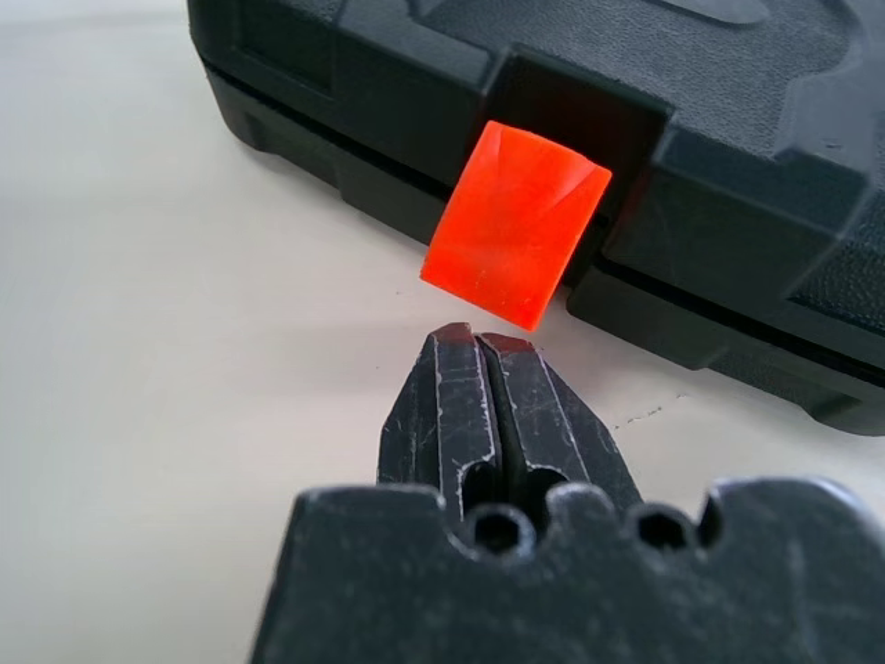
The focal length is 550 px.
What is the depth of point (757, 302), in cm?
11.7
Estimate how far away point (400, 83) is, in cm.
11.9
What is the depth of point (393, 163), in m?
0.142
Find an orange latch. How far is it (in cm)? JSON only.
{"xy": [516, 224], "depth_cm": 10.6}
